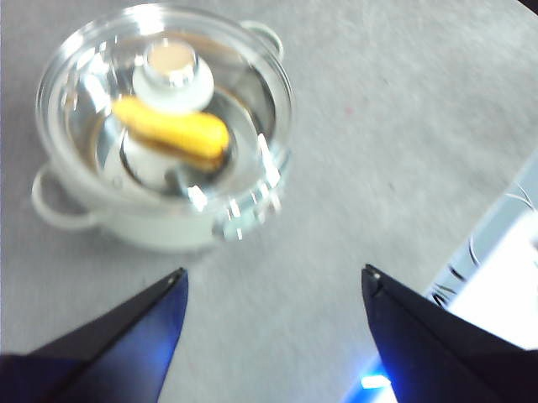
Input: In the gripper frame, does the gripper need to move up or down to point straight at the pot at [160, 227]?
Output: down
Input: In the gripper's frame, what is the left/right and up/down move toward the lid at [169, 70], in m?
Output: 0.088 left, then 0.062 up
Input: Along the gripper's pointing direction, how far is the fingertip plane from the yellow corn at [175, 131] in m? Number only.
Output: 0.310
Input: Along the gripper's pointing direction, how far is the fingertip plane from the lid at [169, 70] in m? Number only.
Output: 0.223
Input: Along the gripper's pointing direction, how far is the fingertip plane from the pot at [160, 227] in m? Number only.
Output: 0.219
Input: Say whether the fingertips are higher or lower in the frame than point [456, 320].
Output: higher
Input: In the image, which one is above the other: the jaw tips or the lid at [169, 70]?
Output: the lid at [169, 70]
